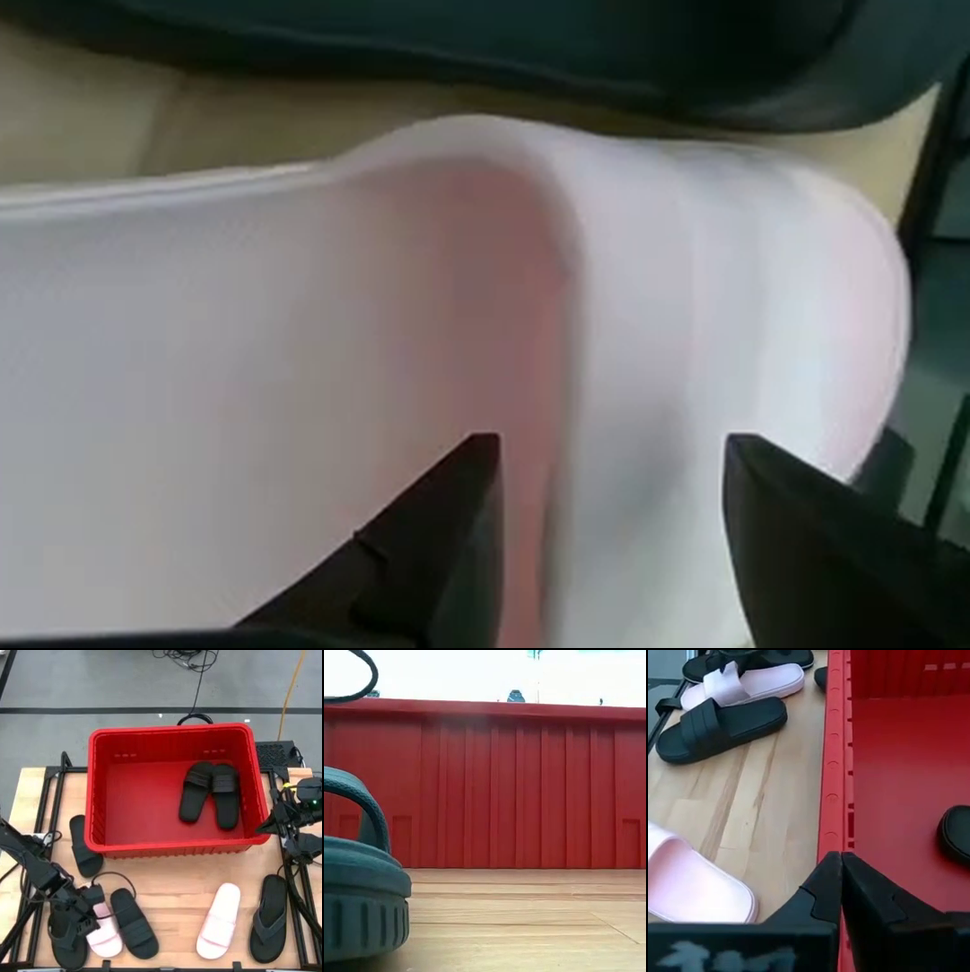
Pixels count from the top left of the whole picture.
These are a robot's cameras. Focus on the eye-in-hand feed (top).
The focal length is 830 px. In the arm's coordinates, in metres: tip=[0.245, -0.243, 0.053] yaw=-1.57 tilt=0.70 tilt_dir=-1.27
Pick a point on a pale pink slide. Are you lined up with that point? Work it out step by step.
Pale pink slide: at (100, 413)
Going straight down, the gripper lands at: (595, 454)
Gap right in the picture ≈ -0.053 m
Gap up in the picture ≈ 0.006 m
Picture right, in the arm's axes = (cos(yaw), sin(yaw)) = (cos(-1.57), sin(-1.57)) = (0.001, -1.000)
Picture up, in the arm's axes = (-sin(yaw), cos(yaw)) = (1.000, 0.001)
Move = gap right · picture right + gap up · picture up = -0.053 · (0.001, -1.000) + 0.006 · (1.000, 0.001) = (0.006, 0.053) m
Goal = tip + move = (0.245, -0.243) + (0.006, 0.053) = (0.251, -0.190) m
Distance to move = √(0.006² + 0.053²) = 0.053 m
Lined up (within 0.02 m)? 0.053 ≥ 0.02, so no
